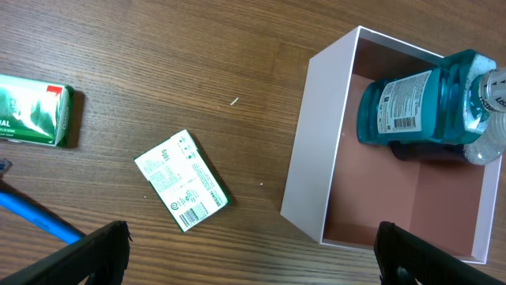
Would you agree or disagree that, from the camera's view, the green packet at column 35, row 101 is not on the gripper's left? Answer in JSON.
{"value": "disagree"}
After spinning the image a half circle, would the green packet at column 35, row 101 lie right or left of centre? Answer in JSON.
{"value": "right"}
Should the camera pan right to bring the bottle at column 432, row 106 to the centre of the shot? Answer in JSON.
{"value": "yes"}
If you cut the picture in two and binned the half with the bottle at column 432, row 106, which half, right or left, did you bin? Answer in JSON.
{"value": "right"}
